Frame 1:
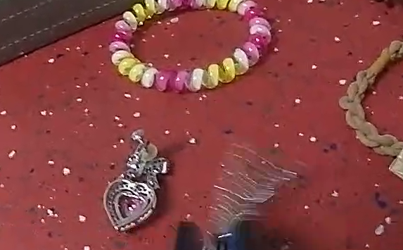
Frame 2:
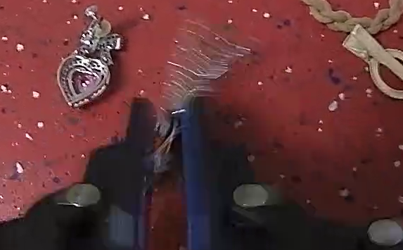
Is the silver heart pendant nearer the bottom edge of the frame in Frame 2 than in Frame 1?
No.
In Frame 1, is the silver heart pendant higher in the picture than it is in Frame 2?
No.
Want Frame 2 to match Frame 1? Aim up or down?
Up.
